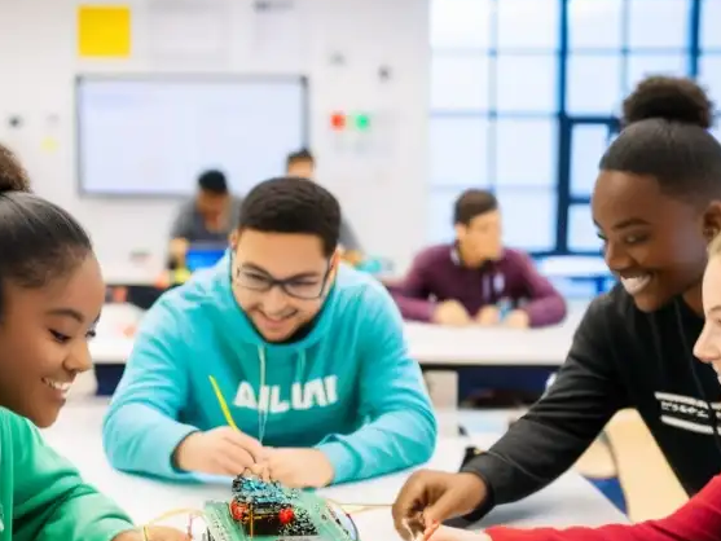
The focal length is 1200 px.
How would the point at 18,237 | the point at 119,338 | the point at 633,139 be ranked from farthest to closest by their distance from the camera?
the point at 119,338, the point at 633,139, the point at 18,237

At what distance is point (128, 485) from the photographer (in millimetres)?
2072

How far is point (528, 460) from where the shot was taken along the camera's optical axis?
201 centimetres

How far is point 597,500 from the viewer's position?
6.77 ft

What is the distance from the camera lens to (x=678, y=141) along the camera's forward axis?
2057 mm

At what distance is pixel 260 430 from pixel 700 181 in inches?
37.3

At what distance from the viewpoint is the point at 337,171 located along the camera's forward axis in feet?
28.5

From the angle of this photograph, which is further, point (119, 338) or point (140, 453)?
point (119, 338)

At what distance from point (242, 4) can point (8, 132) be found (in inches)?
75.2

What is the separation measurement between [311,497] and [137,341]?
33.5 inches

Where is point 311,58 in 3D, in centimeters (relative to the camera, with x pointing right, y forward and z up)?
(-35, 866, 150)

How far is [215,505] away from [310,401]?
0.78m

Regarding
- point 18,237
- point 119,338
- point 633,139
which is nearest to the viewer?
point 18,237

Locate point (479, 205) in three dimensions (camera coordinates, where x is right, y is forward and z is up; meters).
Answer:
(0.49, 5.02, 0.27)

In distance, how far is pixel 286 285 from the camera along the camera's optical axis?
2212mm

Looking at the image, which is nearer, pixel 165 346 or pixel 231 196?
pixel 165 346

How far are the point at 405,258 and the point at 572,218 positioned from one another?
1321 millimetres

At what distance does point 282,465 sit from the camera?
2.01 m

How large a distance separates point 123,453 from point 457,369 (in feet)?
7.29

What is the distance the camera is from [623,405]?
87.7 inches

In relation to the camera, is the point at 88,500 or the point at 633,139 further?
the point at 633,139

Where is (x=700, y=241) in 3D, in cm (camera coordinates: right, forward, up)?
(57, 207, 5)

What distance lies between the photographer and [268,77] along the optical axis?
862 centimetres
